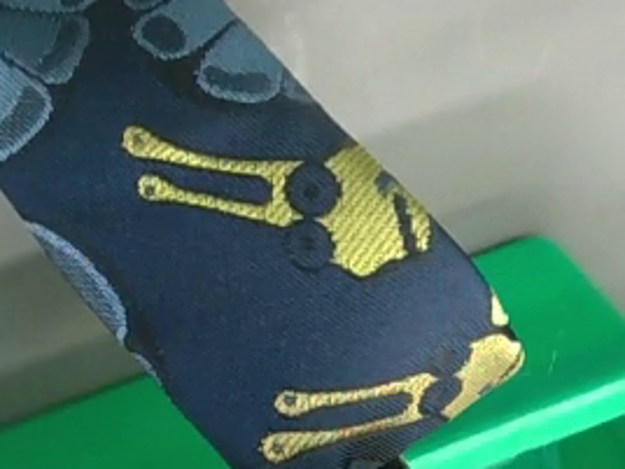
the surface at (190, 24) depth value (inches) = 3.9
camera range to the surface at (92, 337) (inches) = 8.2
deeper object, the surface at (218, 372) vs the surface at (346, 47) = surface at (346, 47)
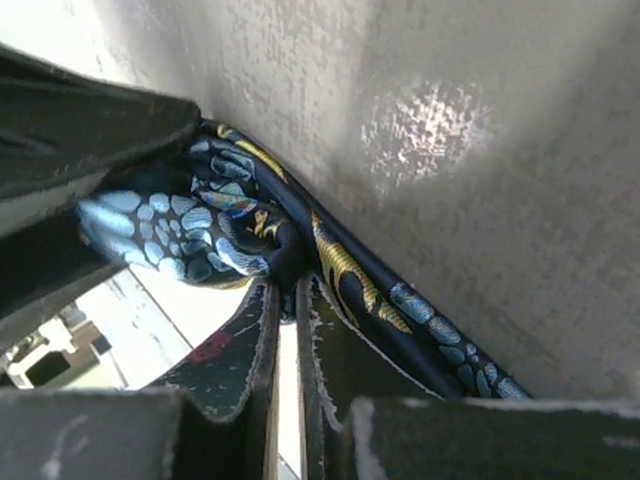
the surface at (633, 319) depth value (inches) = 3.2
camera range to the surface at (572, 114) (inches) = 2.7
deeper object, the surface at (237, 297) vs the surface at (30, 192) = surface at (237, 297)
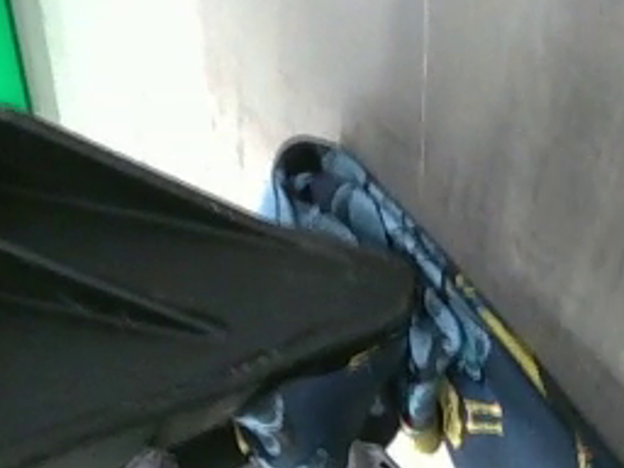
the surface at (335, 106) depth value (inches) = 7.3
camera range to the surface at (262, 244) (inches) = 6.3
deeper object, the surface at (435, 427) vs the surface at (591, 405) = surface at (435, 427)
